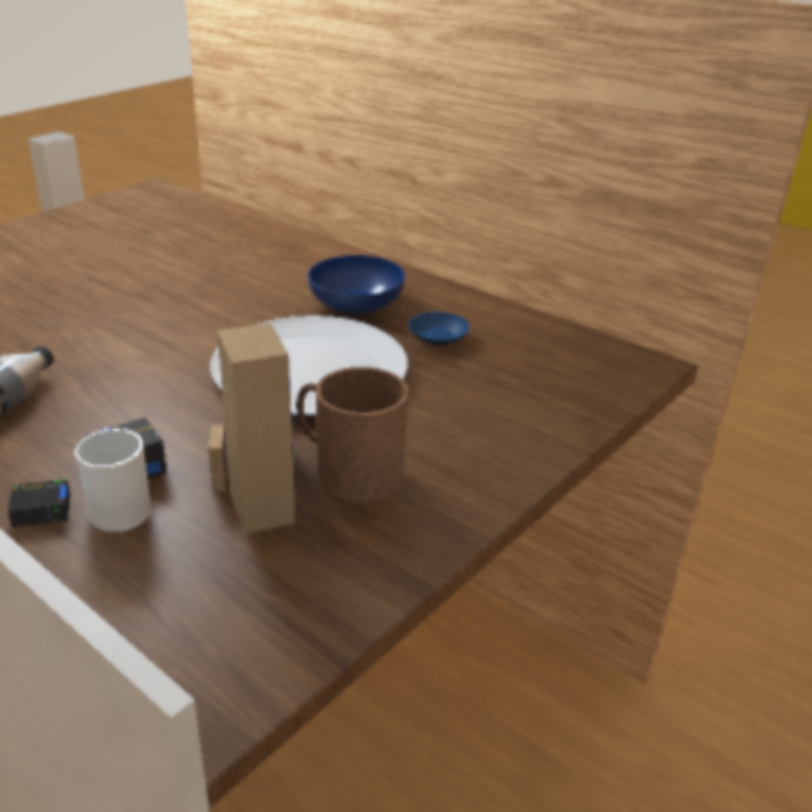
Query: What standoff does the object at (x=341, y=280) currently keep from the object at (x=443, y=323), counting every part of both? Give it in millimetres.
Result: About 49 millimeters.
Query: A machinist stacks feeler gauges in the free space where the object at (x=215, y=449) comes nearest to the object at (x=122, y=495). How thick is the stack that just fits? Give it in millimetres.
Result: About 69 millimeters.
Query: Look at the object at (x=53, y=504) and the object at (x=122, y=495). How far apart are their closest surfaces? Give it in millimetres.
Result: About 22 millimeters.
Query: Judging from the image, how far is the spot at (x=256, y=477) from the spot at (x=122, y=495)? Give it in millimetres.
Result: About 141 millimeters.
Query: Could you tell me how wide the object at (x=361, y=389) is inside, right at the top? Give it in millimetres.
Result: About 91 millimeters.
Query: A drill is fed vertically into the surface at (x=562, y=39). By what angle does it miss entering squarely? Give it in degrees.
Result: About 90°.
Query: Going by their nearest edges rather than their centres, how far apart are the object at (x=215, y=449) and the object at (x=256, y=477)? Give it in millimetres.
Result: About 11 millimeters.
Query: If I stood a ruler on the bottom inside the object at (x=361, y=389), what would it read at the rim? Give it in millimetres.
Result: About 109 millimeters.
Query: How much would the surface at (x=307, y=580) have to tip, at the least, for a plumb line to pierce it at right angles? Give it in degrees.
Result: About 0°.
